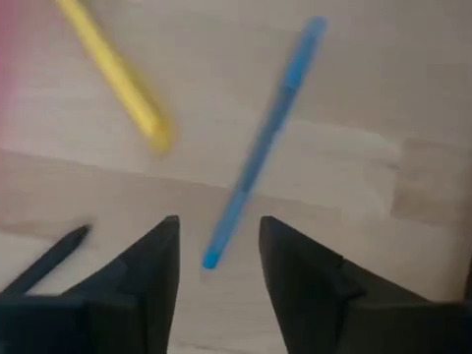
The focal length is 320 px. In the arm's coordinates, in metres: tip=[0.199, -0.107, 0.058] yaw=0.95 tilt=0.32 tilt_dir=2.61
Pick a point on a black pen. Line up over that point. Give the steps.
Black pen: at (49, 261)
Going straight down, the gripper lands at: (213, 201)
Error right in the image: about -0.095 m
Error up in the image: about -0.034 m
Image right, in the arm's axes = (cos(yaw), sin(yaw)) = (cos(0.95), sin(0.95)) = (0.582, 0.813)
Image up, in the arm's axes = (-sin(yaw), cos(yaw)) = (-0.813, 0.582)
Move = error right * image right + error up * image up = -0.095 * (0.582, 0.813) + (-0.034) * (-0.813, 0.582) = (-0.028, -0.097) m
Target = tip + move = (0.199, -0.107) + (-0.028, -0.097) = (0.171, -0.204) m
Distance to move = sqrt((-0.028)^2 + (-0.097)^2) = 0.101 m
Lined up before moving (within 0.02 m)? 0.101 >= 0.02, so no
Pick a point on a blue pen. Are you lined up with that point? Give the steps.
Blue pen: at (249, 177)
Going straight down, the gripper lands at: (213, 201)
Error right in the image: about 0.020 m
Error up in the image: about 0.015 m
Image right, in the arm's axes = (cos(yaw), sin(yaw)) = (cos(0.95), sin(0.95)) = (0.582, 0.813)
Image up, in the arm's axes = (-sin(yaw), cos(yaw)) = (-0.813, 0.582)
Move = error right * image right + error up * image up = 0.020 * (0.582, 0.813) + 0.015 * (-0.813, 0.582) = (-0.001, 0.025) m
Target = tip + move = (0.199, -0.107) + (-0.001, 0.025) = (0.198, -0.082) m
Distance to move = sqrt((-0.001)^2 + 0.025^2) = 0.025 m
Lined up (within 0.02 m)? 0.025 >= 0.02, so no
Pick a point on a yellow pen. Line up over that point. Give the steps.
Yellow pen: at (117, 73)
Going straight down, the gripper lands at: (213, 201)
Error right in the image: about -0.053 m
Error up in the image: about 0.070 m
Image right, in the arm's axes = (cos(yaw), sin(yaw)) = (cos(0.95), sin(0.95)) = (0.582, 0.813)
Image up, in the arm's axes = (-sin(yaw), cos(yaw)) = (-0.813, 0.582)
Move = error right * image right + error up * image up = -0.053 * (0.582, 0.813) + 0.070 * (-0.813, 0.582) = (-0.088, -0.002) m
Target = tip + move = (0.199, -0.107) + (-0.088, -0.002) = (0.111, -0.109) m
Distance to move = sqrt((-0.088)^2 + (-0.002)^2) = 0.088 m
Lined up before moving (within 0.02 m)? 0.088 >= 0.02, so no
